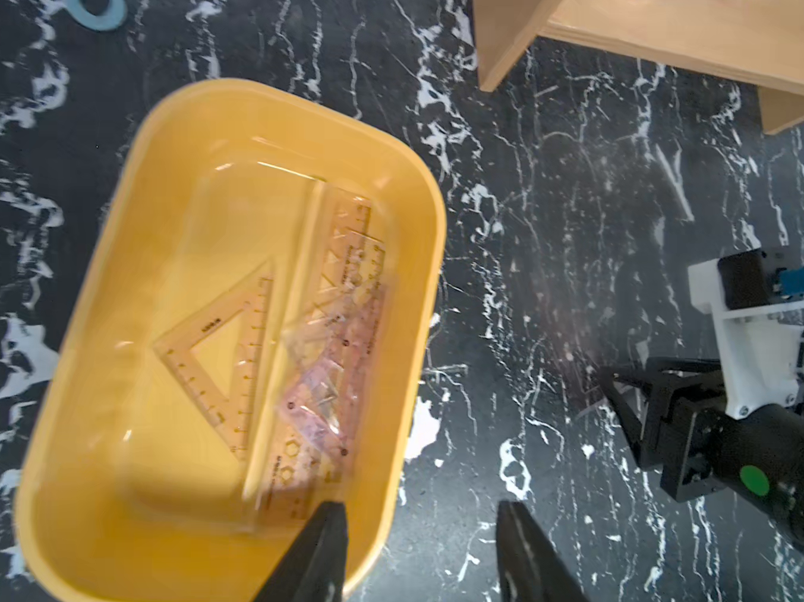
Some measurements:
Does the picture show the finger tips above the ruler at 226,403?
No.
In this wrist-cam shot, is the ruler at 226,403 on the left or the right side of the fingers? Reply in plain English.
To bring the tool in line with the ruler at 226,403, nudge it left.
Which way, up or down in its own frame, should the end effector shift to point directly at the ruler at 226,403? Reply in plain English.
To aim directly at the ruler at 226,403, the end effector must shift, in its own frame, down.
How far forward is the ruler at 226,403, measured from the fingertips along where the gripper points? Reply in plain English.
The fingertips would draw level with the ruler at 226,403 after a forward move of 0.128 meters.
